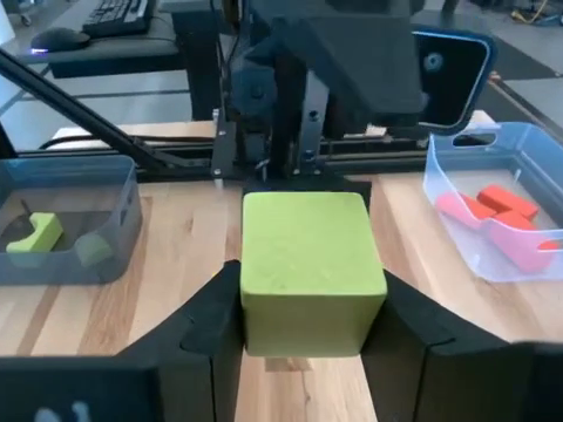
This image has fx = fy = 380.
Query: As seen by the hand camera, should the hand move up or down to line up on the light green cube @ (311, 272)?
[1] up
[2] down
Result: 1
